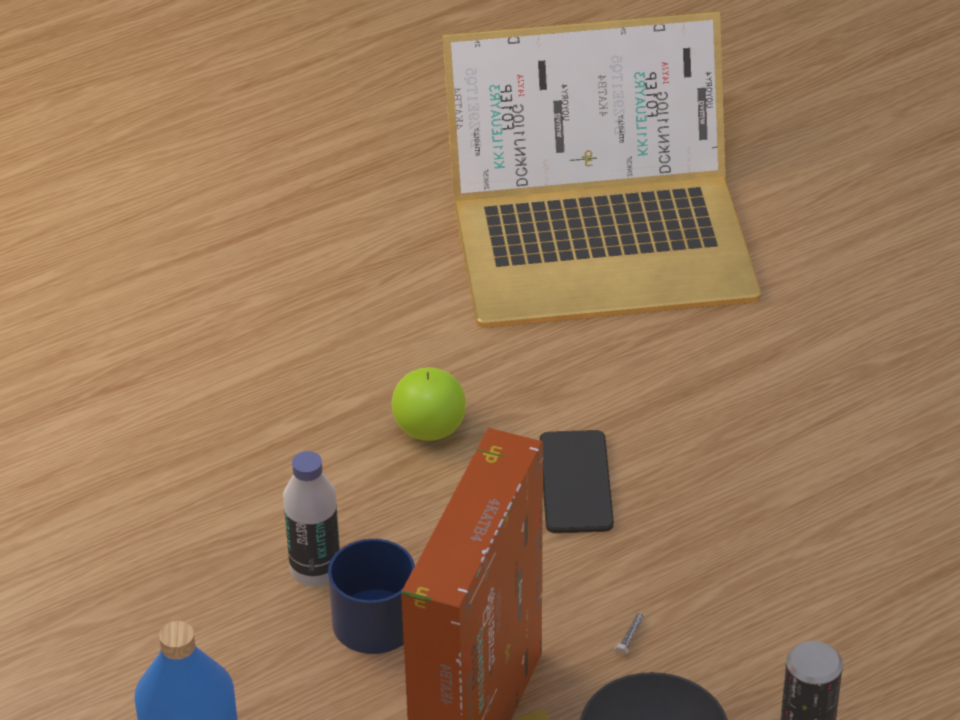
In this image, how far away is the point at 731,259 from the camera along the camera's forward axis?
3.12 meters

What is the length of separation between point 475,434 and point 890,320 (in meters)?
0.51

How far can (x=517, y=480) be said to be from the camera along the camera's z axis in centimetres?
245.4

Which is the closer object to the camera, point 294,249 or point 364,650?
point 364,650

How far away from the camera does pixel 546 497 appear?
2.85 metres

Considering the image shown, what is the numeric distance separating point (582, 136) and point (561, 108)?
0.04 meters

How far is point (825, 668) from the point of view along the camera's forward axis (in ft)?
8.21

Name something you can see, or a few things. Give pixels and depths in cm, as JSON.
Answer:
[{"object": "box", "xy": [479, 590], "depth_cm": 239.4}, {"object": "laptop", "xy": [593, 170], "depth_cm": 321.4}]

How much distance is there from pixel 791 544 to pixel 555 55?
0.70 m

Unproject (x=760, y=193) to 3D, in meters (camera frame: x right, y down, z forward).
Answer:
(0.339, -0.201, 3.230)

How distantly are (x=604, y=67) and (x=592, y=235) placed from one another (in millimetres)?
202

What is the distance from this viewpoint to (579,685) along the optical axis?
2.67 m

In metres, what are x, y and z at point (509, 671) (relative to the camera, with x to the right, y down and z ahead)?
(0.028, 0.300, 2.578)

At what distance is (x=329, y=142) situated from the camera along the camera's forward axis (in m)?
3.31

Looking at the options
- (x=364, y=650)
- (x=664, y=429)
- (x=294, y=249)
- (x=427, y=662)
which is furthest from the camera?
(x=294, y=249)

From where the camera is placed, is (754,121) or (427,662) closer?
(427,662)

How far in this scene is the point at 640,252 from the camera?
3.13 m

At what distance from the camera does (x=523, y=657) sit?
262.1cm
